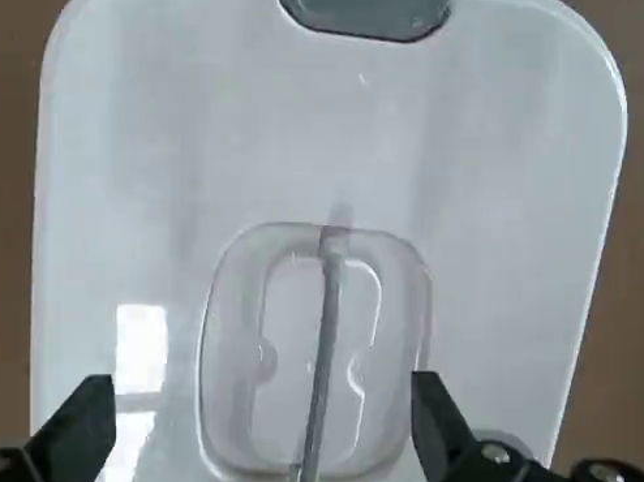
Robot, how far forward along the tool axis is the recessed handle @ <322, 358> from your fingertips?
Approx. 5.7 cm.
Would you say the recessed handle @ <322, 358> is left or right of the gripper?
Going by the photo, right.
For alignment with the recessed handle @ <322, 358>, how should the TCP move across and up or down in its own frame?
Move the gripper 2.0 cm right and 2.0 cm down.
